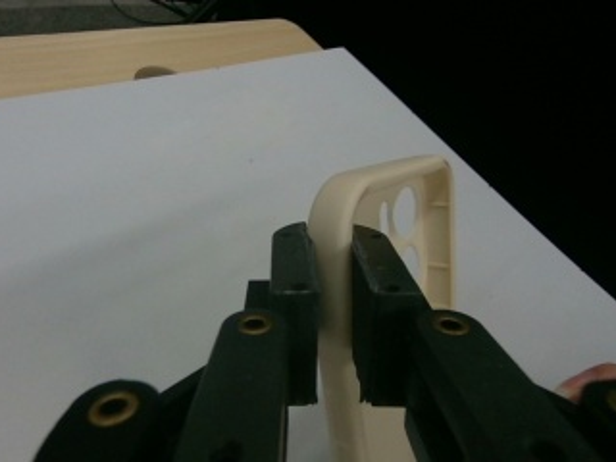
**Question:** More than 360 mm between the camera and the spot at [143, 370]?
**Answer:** no

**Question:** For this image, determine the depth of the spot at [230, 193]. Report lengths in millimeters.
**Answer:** 316 mm

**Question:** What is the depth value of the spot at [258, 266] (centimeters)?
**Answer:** 29.0 cm

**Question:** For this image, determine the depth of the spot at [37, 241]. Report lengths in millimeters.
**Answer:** 238 mm

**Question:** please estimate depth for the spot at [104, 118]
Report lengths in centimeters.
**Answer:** 31.0 cm

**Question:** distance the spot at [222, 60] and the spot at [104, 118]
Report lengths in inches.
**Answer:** 7.0 in

